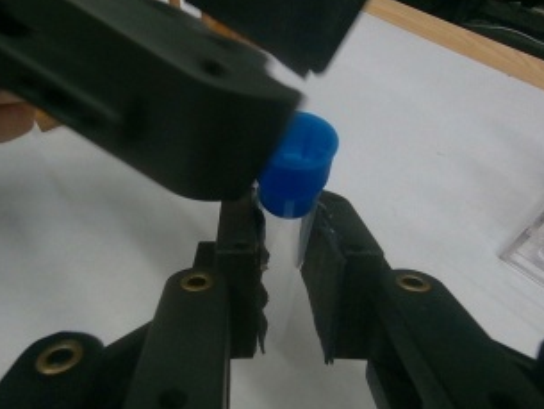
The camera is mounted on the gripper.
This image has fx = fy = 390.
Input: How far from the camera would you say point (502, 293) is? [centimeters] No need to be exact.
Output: 24
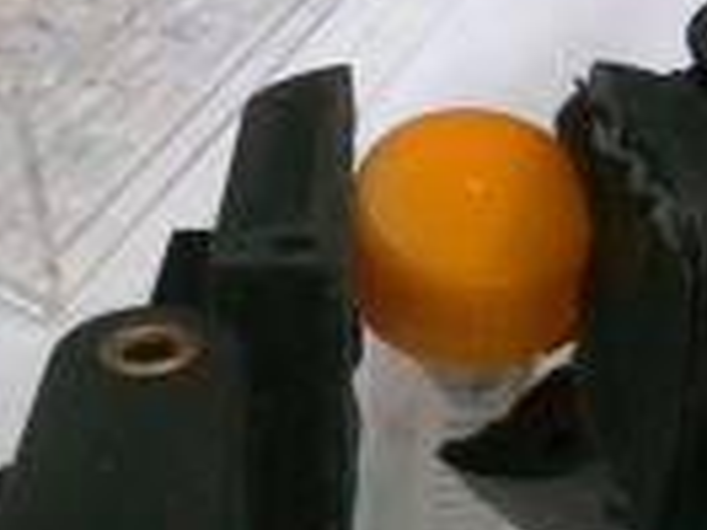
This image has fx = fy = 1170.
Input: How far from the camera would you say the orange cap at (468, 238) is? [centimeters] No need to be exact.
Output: 8
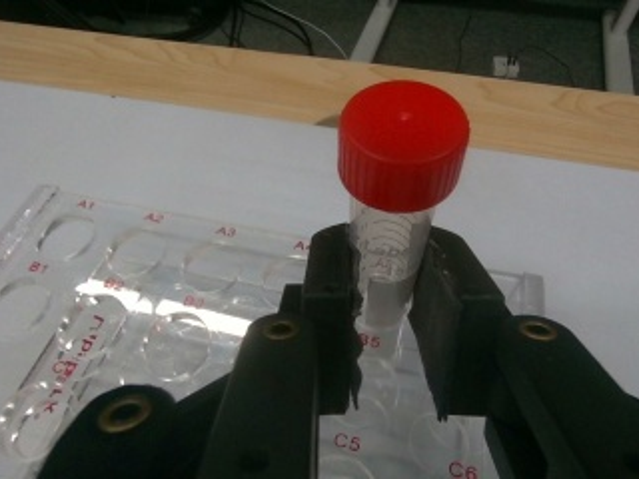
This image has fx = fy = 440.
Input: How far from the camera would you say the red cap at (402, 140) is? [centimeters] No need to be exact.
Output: 5
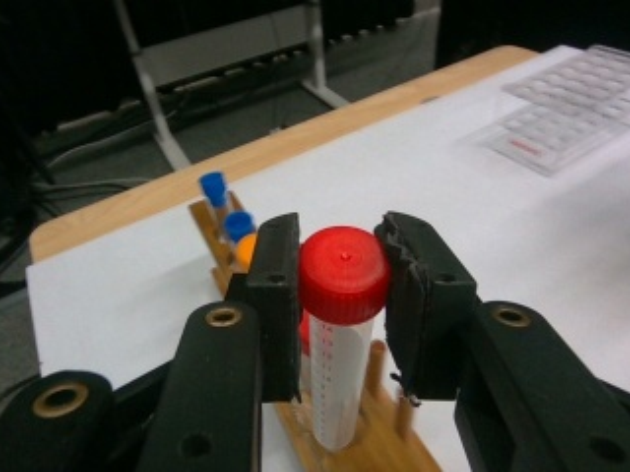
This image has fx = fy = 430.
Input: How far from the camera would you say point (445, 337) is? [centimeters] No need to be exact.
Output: 8
